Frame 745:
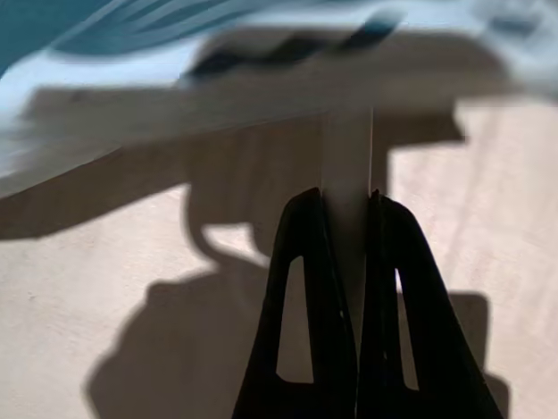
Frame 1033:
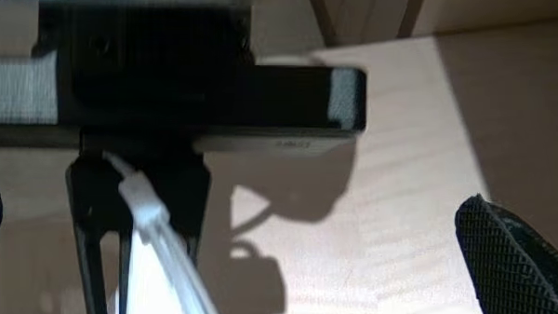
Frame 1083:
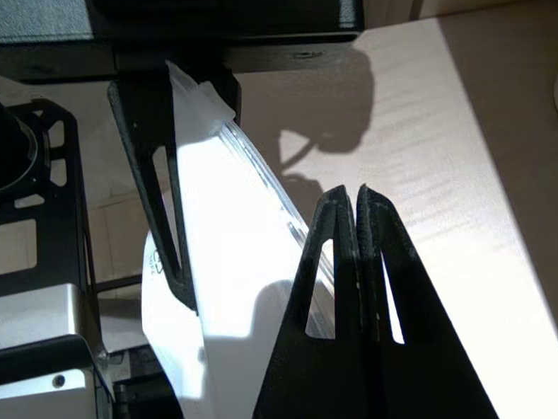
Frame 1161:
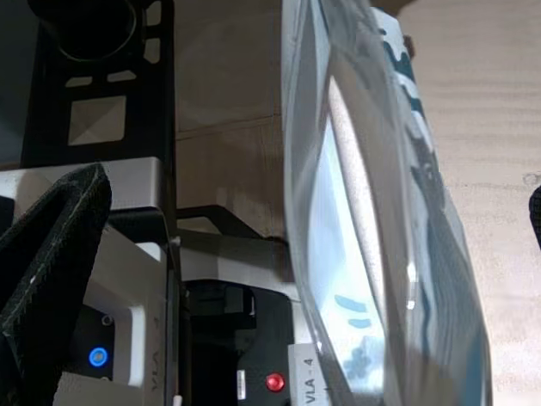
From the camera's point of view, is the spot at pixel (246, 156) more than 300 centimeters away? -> No.
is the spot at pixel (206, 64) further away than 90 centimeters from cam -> Yes.
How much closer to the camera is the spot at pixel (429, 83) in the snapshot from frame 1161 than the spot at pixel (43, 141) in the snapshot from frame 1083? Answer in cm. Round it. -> 17 centimeters.
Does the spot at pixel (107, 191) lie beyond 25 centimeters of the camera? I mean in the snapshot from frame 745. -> No.
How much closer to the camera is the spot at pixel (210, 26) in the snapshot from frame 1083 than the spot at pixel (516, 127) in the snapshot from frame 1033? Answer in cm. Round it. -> 27 centimeters.
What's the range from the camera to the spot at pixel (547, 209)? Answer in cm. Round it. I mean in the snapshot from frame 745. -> 19 centimeters.
